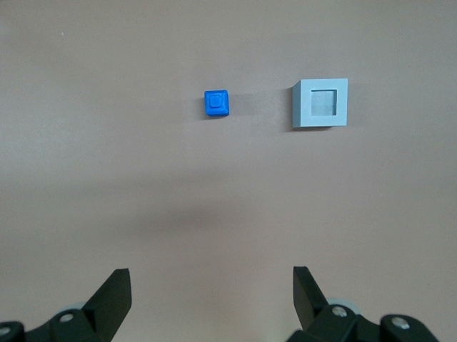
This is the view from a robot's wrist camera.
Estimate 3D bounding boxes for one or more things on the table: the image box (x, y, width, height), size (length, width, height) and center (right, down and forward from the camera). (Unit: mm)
- light blue square block: [293, 78, 55, 50], [98, 92, 80], [183, -137, 569] mm

